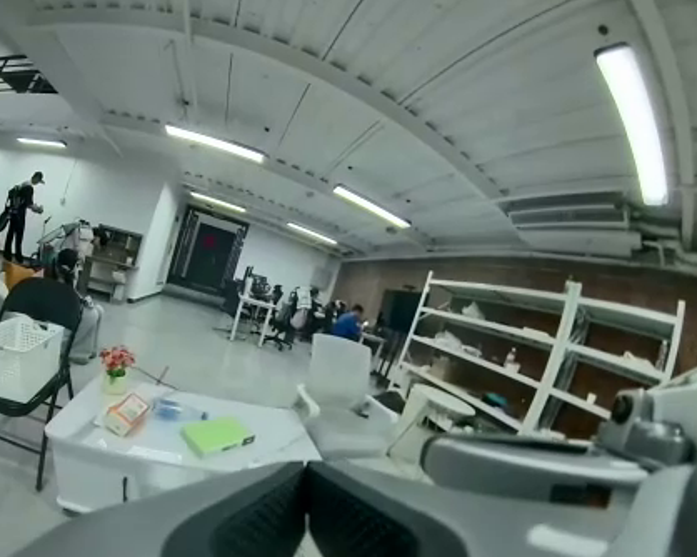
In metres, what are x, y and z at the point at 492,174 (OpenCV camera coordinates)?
(1.543, -1.149, 2.592)

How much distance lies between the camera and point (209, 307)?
209.00 inches

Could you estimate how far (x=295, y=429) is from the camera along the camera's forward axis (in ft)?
3.25

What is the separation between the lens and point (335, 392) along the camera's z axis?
1.40 m

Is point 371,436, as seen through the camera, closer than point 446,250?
Yes

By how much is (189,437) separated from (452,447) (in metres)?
0.89

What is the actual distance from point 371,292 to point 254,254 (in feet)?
9.14

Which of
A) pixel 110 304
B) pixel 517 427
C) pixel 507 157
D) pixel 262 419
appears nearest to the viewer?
pixel 262 419

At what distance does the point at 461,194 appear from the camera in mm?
3208

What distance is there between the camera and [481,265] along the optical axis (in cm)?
382.3

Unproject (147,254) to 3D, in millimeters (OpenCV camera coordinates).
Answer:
(-3691, -633, 3873)

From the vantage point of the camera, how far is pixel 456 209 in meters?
3.54

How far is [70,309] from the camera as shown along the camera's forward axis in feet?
2.27

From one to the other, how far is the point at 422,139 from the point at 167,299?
18.993 ft

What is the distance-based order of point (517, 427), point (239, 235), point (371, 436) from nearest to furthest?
point (371, 436), point (517, 427), point (239, 235)

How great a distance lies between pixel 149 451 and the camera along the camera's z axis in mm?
490

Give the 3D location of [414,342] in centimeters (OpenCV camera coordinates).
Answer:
(112.8, 104.5, 414.8)

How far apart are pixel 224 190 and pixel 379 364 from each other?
479.6 centimetres

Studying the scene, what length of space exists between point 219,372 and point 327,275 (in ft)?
13.44

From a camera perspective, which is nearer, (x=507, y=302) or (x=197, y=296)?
(x=507, y=302)

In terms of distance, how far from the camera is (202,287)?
5.12 meters

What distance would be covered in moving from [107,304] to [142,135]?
2839 mm
